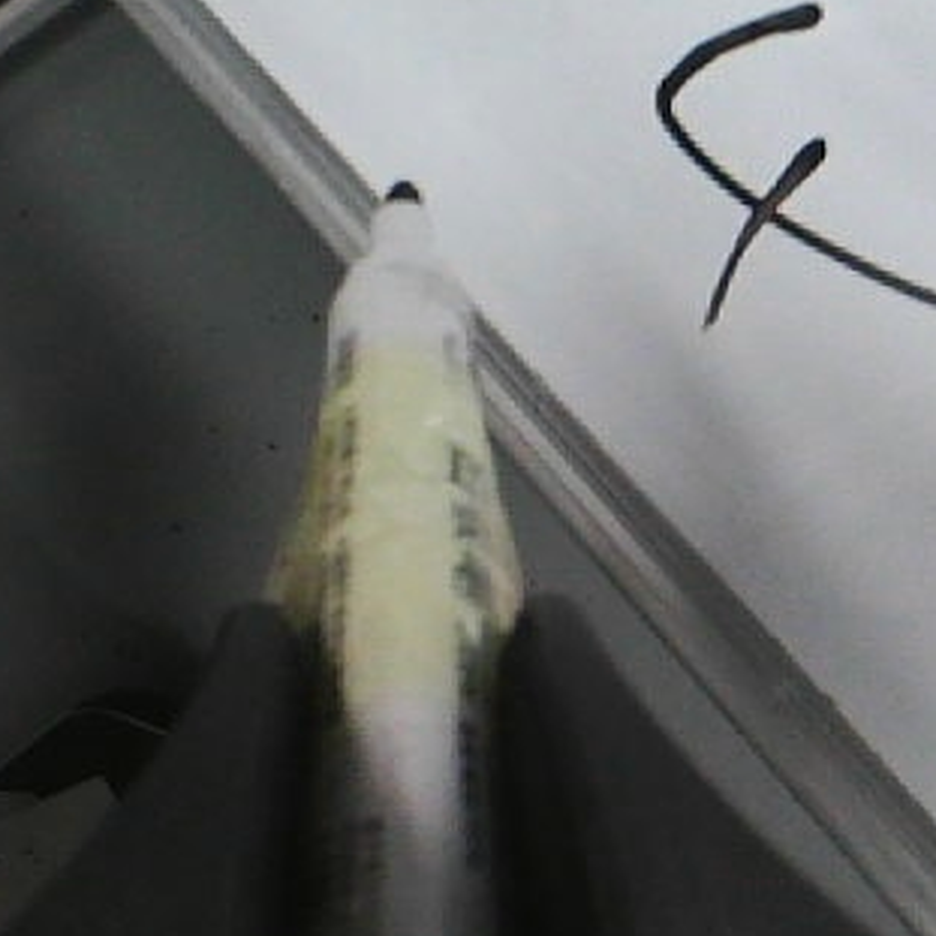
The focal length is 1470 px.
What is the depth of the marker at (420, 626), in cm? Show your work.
Actual size ≈ 1.6 cm
Opposite edges: (296, 626), (510, 626)
Size in the image = 510 − 296 = 214 px
Depth = focal length × actual size / size in the image = 1470 × 1.6 / 214 = 11.0 cm
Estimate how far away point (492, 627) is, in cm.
10.6
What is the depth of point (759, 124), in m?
0.256
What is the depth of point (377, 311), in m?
0.136
